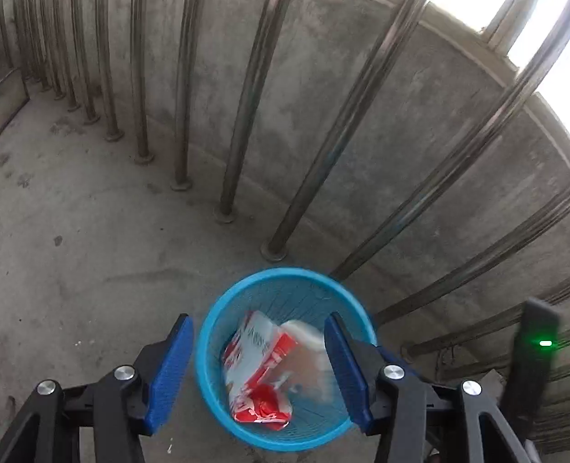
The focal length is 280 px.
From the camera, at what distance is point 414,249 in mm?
588

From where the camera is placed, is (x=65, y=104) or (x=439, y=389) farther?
(x=65, y=104)

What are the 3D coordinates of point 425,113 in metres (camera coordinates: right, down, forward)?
(0.233, -0.195, 0.389)

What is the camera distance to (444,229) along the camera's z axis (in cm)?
51.0

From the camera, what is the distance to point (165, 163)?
698 millimetres

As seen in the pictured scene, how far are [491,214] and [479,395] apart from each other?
0.50 m

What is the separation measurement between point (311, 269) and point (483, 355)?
2.094 feet

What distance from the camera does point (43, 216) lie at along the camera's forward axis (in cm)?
51.4

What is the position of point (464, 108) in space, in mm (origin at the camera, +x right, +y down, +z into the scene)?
(285, -196, 342)

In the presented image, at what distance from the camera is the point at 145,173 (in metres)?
0.66

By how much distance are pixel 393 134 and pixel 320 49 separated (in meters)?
0.19

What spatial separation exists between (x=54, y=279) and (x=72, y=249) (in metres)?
0.08

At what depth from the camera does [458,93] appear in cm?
33.2

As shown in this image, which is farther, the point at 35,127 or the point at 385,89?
the point at 35,127

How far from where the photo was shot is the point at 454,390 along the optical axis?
0.07m

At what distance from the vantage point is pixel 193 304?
53.8cm

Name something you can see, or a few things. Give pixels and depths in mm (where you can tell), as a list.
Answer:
- steel railing bars (250, 97): 386 mm
- concrete floor (77, 257): 501 mm
- tissue (307, 352)
- blue basket (209, 325)

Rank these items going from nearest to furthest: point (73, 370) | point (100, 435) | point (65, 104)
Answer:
point (100, 435) < point (73, 370) < point (65, 104)
